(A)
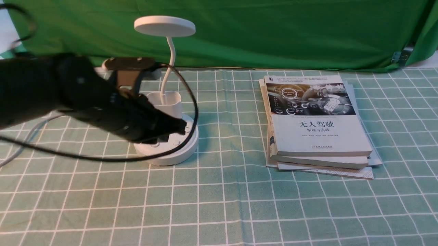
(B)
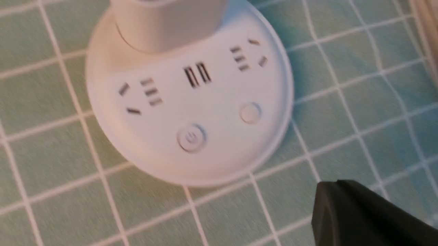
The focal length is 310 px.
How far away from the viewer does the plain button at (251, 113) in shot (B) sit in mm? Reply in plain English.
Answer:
187 mm or so.
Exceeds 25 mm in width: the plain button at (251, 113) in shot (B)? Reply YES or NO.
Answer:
NO
